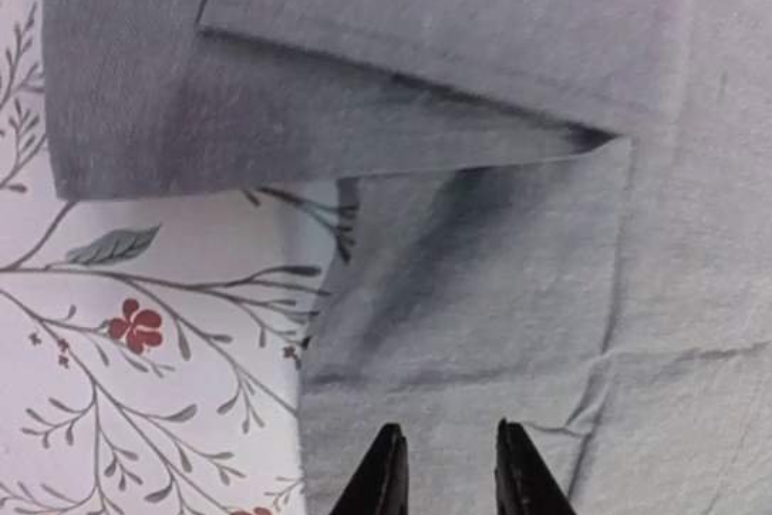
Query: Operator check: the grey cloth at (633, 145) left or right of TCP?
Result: right
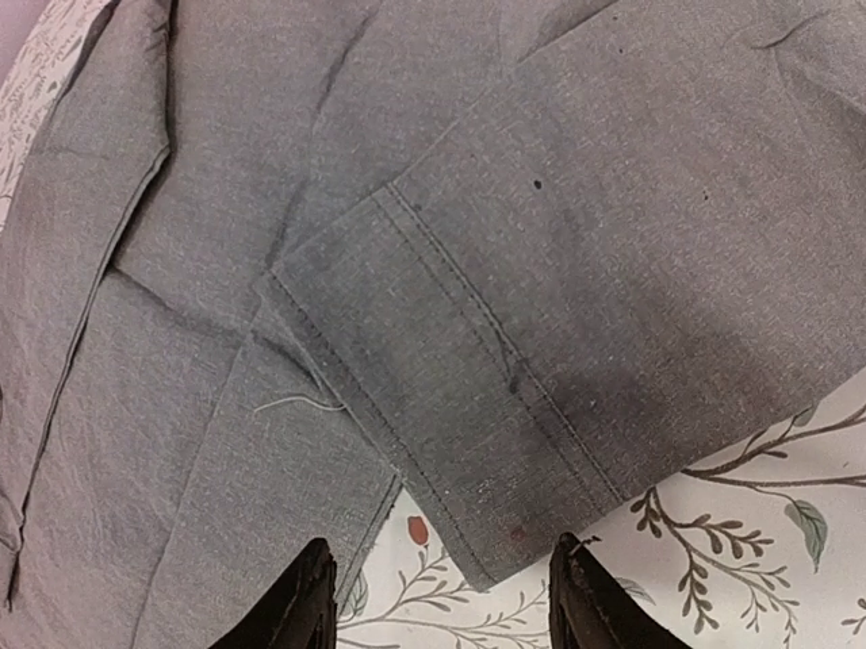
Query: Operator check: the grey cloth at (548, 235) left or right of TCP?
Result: right
